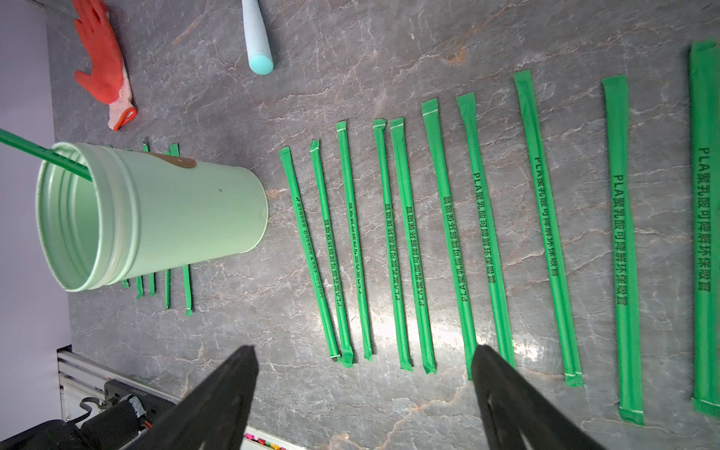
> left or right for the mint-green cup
left
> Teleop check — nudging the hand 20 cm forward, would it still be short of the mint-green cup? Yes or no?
no
